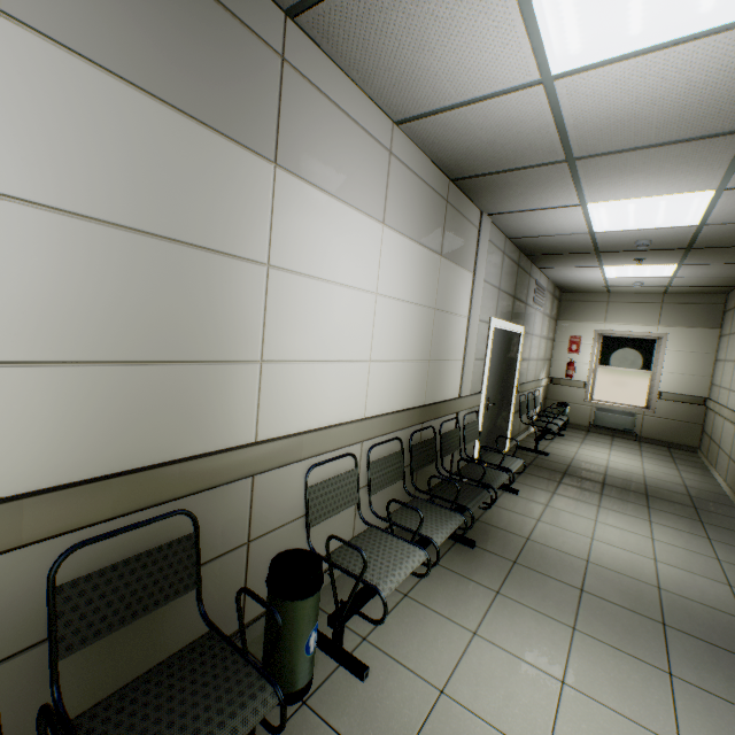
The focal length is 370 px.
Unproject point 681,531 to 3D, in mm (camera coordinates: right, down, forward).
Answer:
(3435, 1790, 4020)

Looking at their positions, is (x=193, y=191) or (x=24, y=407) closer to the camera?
(x=24, y=407)

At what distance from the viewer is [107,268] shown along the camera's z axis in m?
1.33

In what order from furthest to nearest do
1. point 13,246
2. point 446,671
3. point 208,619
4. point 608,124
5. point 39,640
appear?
point 608,124
point 446,671
point 208,619
point 39,640
point 13,246

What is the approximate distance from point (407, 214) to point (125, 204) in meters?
2.06

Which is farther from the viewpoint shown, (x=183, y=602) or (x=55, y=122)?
(x=183, y=602)

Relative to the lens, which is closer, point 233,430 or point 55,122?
point 55,122

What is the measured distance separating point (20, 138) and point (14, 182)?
0.43 ft

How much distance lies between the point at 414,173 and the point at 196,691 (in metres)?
3.28

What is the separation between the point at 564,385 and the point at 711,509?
4584 millimetres

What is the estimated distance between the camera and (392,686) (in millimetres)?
1916

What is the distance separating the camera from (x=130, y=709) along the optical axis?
1248mm

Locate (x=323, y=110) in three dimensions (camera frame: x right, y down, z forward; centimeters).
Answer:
(-25, -144, 206)

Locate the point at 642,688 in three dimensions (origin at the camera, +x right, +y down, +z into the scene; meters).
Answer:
(1.53, 1.78, 2.04)

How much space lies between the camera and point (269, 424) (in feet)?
6.68

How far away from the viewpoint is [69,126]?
3.91ft

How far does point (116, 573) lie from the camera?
1.41 metres

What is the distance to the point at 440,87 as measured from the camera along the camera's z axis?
2.17 metres

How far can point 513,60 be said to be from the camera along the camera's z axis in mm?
1910

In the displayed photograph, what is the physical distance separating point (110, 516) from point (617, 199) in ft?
14.6

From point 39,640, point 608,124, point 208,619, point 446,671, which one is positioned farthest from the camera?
point 608,124

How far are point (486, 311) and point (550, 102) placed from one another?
2702 millimetres

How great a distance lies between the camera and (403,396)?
3.25 m
